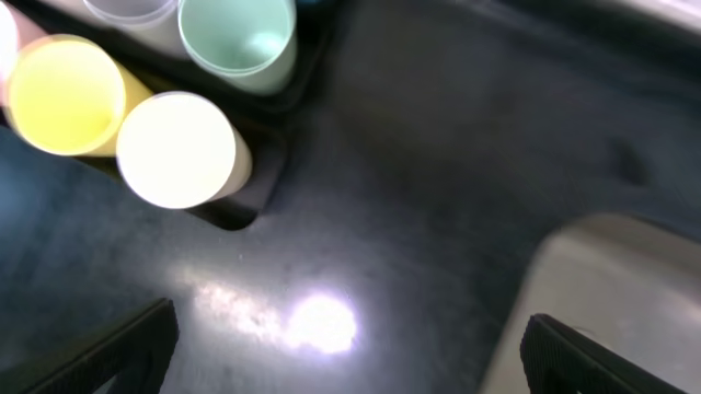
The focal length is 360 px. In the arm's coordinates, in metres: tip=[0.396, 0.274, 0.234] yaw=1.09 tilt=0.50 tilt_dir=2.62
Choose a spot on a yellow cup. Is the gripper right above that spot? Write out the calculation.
Yellow cup: at (73, 92)
Going straight down, the gripper lands at: (345, 235)
Gap right in the picture ≈ -0.192 m
Gap up in the picture ≈ 0.103 m
Picture right, in the arm's axes = (cos(yaw), sin(yaw)) = (cos(1.09), sin(1.09)) = (0.462, 0.887)
Picture up, in the arm's axes = (-sin(yaw), cos(yaw)) = (-0.887, 0.462)
Move = gap right × picture right + gap up × picture up = -0.192 × (0.462, 0.887) + 0.103 × (-0.887, 0.462) = (-0.180, -0.123) m
New position = tip + move = (0.396, 0.274) + (-0.180, -0.123) = (0.216, 0.151) m
Length of the move = √((-0.180)² + (-0.123)²) = 0.218 m
Lined up (within 0.02 m)? 0.218 ≥ 0.02, so no
